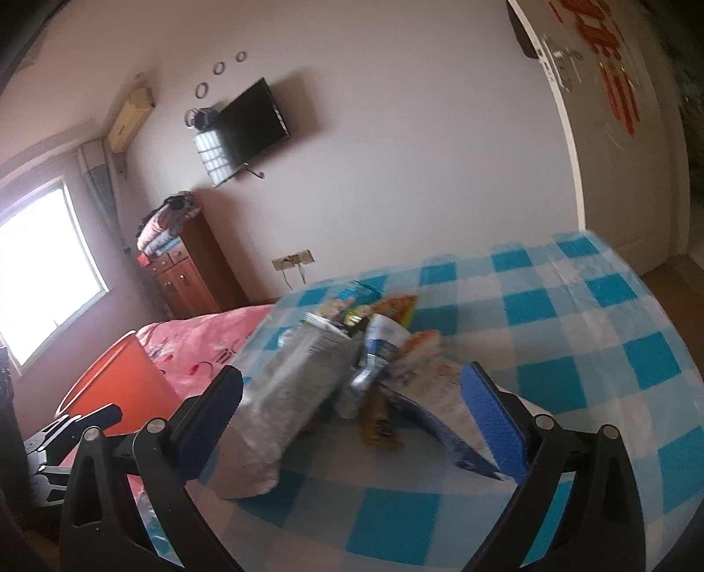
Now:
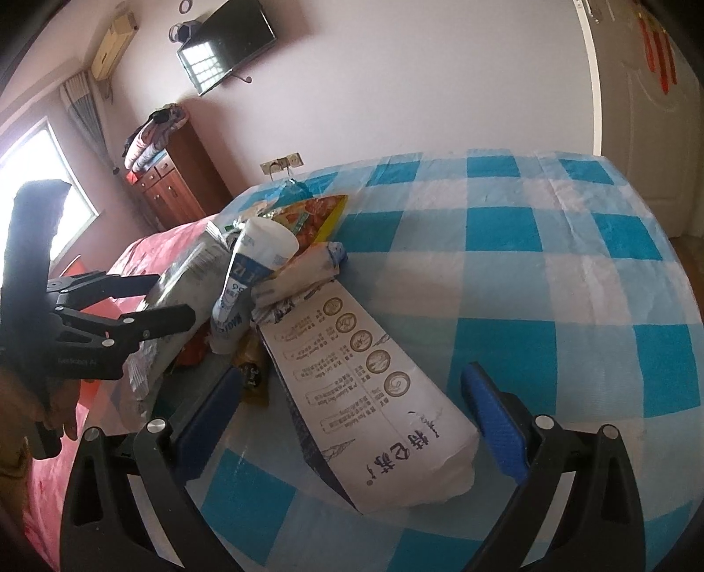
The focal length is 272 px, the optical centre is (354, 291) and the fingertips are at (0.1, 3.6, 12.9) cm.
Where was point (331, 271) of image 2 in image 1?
[441, 348]
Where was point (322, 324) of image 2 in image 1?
[441, 382]
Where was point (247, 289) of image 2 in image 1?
[388, 364]
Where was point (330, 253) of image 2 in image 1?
[439, 336]
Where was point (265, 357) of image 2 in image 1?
[389, 415]
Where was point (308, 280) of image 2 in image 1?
[427, 355]
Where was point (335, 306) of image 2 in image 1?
[446, 370]
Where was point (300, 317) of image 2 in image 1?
[424, 380]
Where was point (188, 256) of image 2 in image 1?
[300, 342]
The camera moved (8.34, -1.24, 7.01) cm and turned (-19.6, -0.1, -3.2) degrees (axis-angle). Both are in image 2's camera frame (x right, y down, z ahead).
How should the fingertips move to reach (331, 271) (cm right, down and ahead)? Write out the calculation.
In image 1: (441, 348)
Lens distortion: small
With the camera's turn undone = (441, 348) rotated by (19.6, 0.1, 3.2) degrees = (440, 259)
Shift in x = 440 − 331 = 109 px
Pixels from centre = 440 − 354 = 86 px
Depth = (focal length × move right − pixels from centre × move ahead) ÷ shift = (272 × 8.34 − 86 × 7.01) ÷ 109 = (2268.48 − 602.86) ÷ 109 = 1665.62 ÷ 109 = 15.3 cm
Right of the camera = (x − centre x) × depth ÷ focal length = (331 − 354) × 15.3 ÷ 272 = -1.3 cm
Down from the camera = (y − centre y) × depth ÷ focal length = (271 − 291) × 15.3 ÷ 272 = -1.1 cm
From the fingertips = (right, down, depth) − fingertips = (-1.3, -1.1, 15.3) − (0.1, 3.6, 12.9) = (-1.4, -4.7, 2.4) cm
If I closed now, would that point be between the fingertips? no
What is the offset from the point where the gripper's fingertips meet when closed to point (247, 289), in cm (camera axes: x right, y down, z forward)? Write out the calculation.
In image 1: (388, 364)
Lens distortion: small
With the camera's turn undone = (388, 364) rotated by (19.6, 0.1, 3.2) degrees = (386, 271)
Shift in x = 386 − 247 = 139 px
Pixels from centre = 386 − 354 = 32 px
Depth = (focal length × move right − pixels from centre × move ahead) ÷ shift = (272 × 8.34 − 32 × 7.01) ÷ 139 = (2268.48 − 224.32) ÷ 139 = 2044.16 ÷ 139 = 14.7 cm
Right of the camera ≈ -6.1 cm
Down from the camera ≈ -0.1 cm
From the fingertips = (right, down, depth) − fingertips = (-6.1, -0.1, 14.7) − (0.1, 3.6, 12.9) = (-6.2, -3.7, 1.8) cm
If I closed now, would that point be between the fingertips? no
